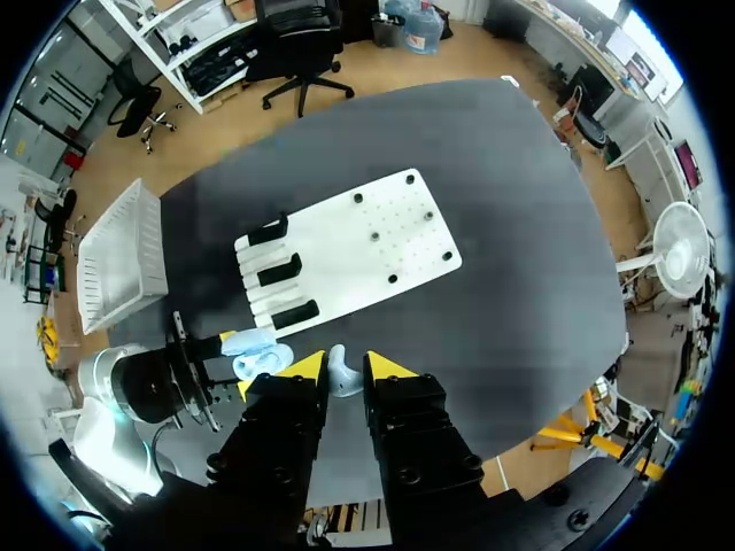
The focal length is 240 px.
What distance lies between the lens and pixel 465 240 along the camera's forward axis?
0.317 meters

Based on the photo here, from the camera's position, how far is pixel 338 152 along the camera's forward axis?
356mm

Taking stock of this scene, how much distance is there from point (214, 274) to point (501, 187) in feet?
1.580

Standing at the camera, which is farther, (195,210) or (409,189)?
(195,210)

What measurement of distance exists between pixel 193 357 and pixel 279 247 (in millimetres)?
193

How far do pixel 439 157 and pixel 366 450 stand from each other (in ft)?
1.515

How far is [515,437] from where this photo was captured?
10.28 inches

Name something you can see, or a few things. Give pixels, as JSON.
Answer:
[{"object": "white earbud", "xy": [341, 372]}]

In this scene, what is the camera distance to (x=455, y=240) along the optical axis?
0.318m

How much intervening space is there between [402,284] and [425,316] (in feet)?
0.174

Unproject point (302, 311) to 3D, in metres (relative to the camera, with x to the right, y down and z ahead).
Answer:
(-0.063, 0.054, 0.292)

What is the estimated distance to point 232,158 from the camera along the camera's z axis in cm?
37.8

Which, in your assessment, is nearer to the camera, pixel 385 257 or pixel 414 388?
pixel 414 388

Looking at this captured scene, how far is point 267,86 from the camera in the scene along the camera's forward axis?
1.332 metres

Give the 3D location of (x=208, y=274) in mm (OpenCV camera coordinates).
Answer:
(-236, 12, 346)

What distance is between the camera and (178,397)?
173 mm

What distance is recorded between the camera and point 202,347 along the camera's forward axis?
18.9 cm

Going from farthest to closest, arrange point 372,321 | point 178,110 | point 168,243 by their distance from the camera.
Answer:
1. point 178,110
2. point 168,243
3. point 372,321
